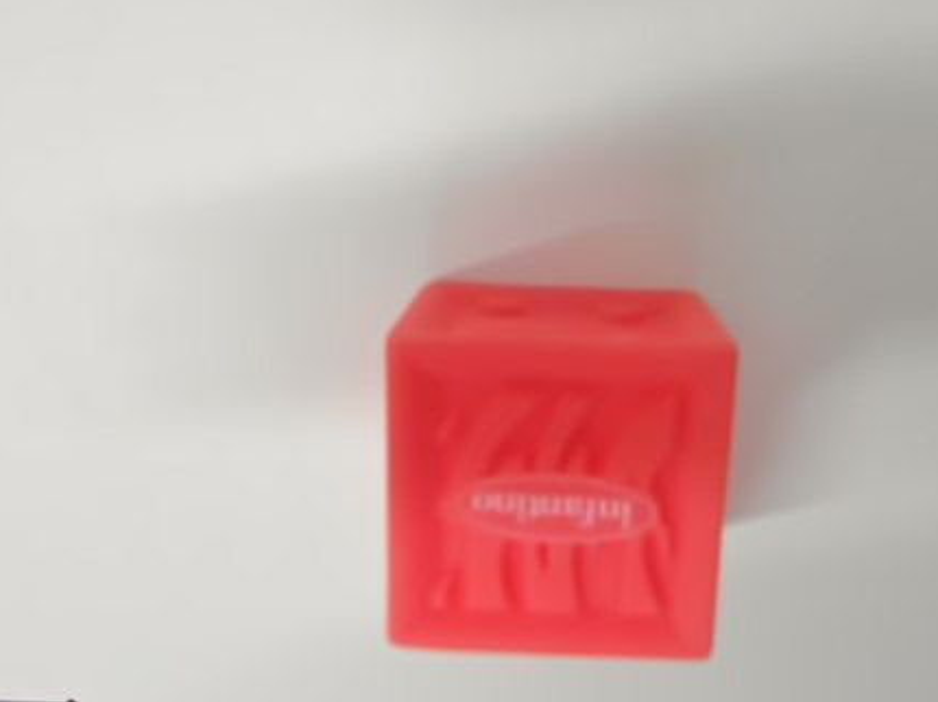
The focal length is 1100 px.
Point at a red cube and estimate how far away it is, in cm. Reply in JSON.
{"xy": [561, 415], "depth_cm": 17.2}
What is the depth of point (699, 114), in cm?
20.8
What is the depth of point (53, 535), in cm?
23.5
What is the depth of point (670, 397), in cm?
17.1
